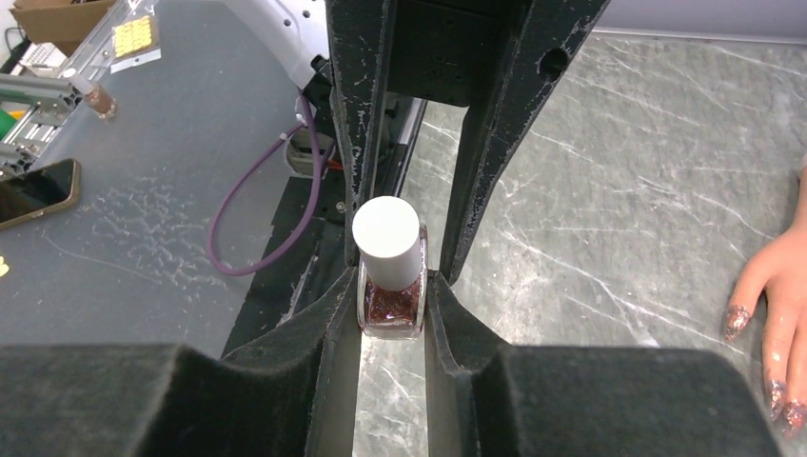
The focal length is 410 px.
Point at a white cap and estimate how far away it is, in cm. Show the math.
Location: (384, 219)
Endpoints: (358, 245), (419, 241)
Span in the image = √((419 − 358)² + (245 − 241)²) = 61 px
True span ≈ 1.4 cm
Distance from the camera = focal length × true span ÷ span in the image = 410 × 1.4 ÷ 61 = 9.4 cm
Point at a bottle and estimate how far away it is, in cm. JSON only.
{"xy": [99, 100], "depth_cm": 56.0}
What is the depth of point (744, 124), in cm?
45.6
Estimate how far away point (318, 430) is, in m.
0.076
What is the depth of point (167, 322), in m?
0.428
